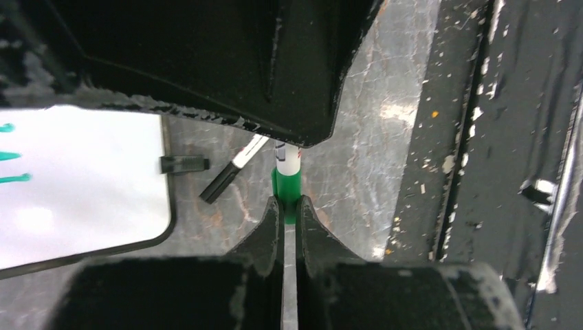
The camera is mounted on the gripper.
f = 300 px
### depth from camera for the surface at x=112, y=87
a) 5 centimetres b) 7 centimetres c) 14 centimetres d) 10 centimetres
a

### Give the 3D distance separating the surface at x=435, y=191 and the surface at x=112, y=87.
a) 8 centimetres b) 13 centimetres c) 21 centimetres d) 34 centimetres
c

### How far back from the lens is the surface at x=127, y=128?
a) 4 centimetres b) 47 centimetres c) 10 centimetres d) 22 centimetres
d

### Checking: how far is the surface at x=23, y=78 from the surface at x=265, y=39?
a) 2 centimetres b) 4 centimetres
b

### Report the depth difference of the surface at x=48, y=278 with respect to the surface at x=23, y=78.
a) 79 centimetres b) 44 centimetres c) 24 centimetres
c

